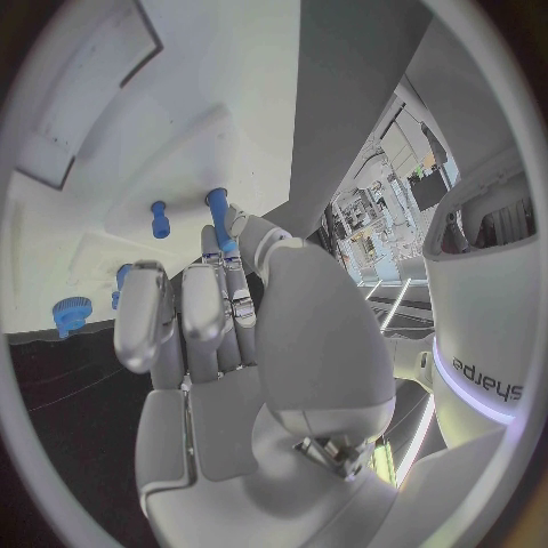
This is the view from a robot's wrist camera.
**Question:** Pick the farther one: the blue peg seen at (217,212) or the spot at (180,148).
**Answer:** The blue peg seen at (217,212).

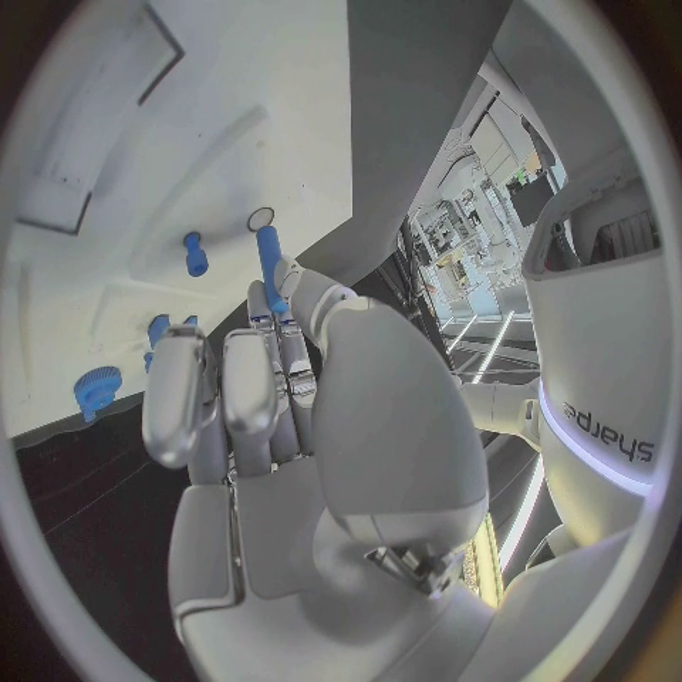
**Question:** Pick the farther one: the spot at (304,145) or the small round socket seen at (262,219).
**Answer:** The small round socket seen at (262,219).

